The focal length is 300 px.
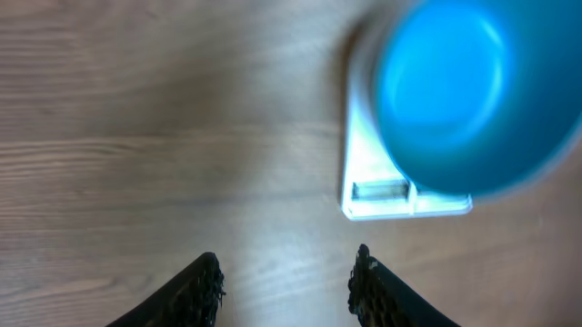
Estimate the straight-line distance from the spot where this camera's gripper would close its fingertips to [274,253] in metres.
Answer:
0.262

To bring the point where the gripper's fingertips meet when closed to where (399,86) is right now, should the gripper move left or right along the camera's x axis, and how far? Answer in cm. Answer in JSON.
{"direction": "right", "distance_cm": 9.7}

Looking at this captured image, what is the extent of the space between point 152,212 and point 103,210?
4.9cm

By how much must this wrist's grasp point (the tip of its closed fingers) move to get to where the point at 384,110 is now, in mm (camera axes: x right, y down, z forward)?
(81, -81, 164)

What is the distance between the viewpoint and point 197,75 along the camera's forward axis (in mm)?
278

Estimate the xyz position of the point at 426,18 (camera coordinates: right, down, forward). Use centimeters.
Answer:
(10.6, -11.6, 23.3)

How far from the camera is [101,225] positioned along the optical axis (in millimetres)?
311

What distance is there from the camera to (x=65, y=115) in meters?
0.275

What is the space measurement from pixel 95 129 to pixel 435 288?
442 mm

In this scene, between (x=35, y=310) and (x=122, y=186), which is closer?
(x=122, y=186)

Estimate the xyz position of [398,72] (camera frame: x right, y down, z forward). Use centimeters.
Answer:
(9.3, -8.1, 25.8)

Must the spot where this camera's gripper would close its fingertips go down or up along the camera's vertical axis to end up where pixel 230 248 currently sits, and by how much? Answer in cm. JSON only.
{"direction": "down", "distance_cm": 6.3}

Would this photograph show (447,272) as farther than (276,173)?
Yes

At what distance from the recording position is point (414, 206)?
33.1cm

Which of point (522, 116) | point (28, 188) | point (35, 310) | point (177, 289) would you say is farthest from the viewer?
point (35, 310)

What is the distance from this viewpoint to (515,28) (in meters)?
0.237

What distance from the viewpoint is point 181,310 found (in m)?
0.066

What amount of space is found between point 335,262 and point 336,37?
0.254m

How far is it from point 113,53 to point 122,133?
73mm

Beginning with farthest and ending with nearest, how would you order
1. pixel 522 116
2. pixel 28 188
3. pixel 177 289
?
pixel 28 188 → pixel 522 116 → pixel 177 289

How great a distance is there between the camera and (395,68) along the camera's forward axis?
10.01 inches

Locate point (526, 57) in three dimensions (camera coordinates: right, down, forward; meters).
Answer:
(0.196, -0.090, 0.246)

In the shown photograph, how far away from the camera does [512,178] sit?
24.0 centimetres

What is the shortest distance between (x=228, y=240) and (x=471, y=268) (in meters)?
0.318

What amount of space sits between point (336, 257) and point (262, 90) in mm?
215

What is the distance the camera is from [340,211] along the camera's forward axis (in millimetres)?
339

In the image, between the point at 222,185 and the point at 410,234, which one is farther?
the point at 410,234
